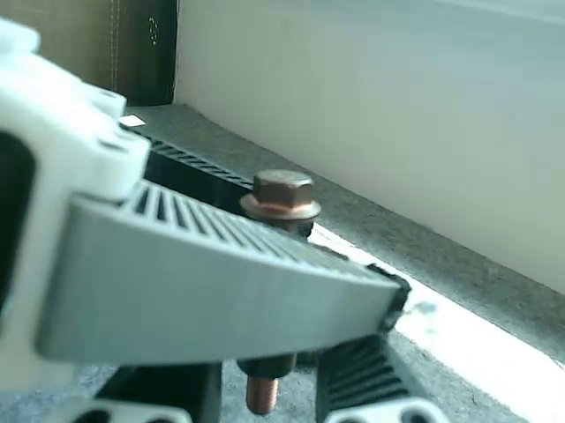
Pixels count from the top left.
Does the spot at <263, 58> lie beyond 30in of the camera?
No
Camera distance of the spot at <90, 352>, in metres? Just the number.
0.052
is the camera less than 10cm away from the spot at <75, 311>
Yes
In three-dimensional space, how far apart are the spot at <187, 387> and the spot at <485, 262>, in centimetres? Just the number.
43.2
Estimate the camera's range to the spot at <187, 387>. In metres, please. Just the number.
0.081
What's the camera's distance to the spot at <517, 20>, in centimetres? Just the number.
38.4
